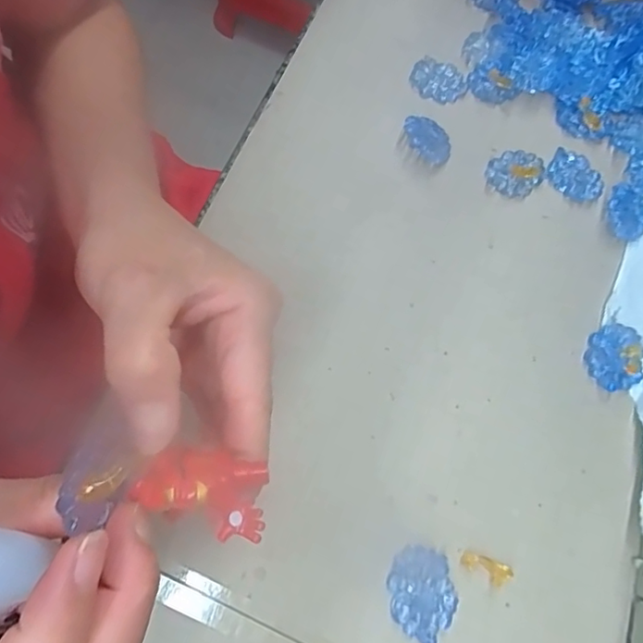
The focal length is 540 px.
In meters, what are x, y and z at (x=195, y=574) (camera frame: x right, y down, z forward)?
(-0.060, 0.117, 0.273)

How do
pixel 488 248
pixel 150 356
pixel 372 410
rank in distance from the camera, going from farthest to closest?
pixel 488 248
pixel 372 410
pixel 150 356

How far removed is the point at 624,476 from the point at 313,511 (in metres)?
0.161

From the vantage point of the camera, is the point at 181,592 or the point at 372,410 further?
the point at 372,410

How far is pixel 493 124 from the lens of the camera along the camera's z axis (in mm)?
352

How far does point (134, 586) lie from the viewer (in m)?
0.157

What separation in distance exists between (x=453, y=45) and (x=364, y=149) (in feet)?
0.343

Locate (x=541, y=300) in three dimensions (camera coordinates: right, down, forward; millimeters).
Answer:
(130, -15, 328)

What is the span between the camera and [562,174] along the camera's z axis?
34.4 centimetres

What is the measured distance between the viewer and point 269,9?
1.090 m

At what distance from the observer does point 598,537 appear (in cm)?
29.7

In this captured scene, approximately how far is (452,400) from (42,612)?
22.1 cm

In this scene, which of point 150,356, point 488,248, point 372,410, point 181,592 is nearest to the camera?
point 150,356

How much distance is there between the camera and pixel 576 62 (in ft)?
1.135

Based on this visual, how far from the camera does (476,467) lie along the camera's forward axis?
299mm

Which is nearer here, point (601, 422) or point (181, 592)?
point (181, 592)

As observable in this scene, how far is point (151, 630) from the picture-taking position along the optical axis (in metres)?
0.265

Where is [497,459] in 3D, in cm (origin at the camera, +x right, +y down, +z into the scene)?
(9.1, 6.9, 30.1)

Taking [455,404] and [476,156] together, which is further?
[476,156]

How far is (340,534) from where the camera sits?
0.286 meters

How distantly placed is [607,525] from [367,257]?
18.2 centimetres

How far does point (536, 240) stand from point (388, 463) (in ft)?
0.538

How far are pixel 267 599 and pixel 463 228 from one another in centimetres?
22.6
